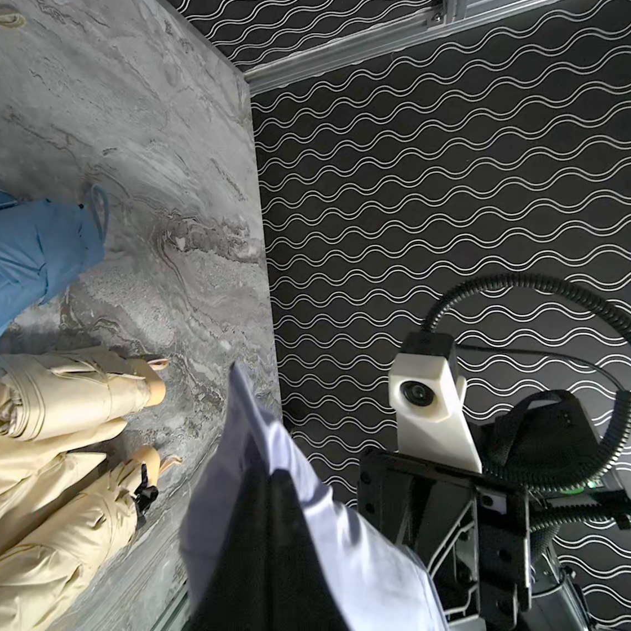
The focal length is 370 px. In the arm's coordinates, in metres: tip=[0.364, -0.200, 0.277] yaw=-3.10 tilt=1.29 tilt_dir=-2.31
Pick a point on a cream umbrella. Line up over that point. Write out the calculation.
Cream umbrella: pixel (19, 593)
Where the gripper would land: (221, 486)
Error right in the picture ≈ 0.098 m (as if seen from straight overhead; perspective puts the point's pixel left of the landing spot)
Error up in the picture ≈ -0.089 m
Picture right, in the arm's axes = (cos(yaw), sin(yaw)) = (cos(-3.10), sin(-3.10)) = (-0.999, -0.042)
Picture up, in the arm's axes = (-sin(yaw), cos(yaw)) = (0.042, -0.999)
Move = error right · picture right + error up · picture up = 0.098 · (-0.999, -0.042) + (-0.089) · (0.042, -0.999) = (-0.102, 0.085) m
Target = tip + move = (0.364, -0.200) + (-0.102, 0.085) = (0.262, -0.115) m
Length of the move = √((-0.102)² + 0.085²) = 0.133 m
Lined up before moving (within 0.02 m)? 0.133 ≥ 0.02, so no
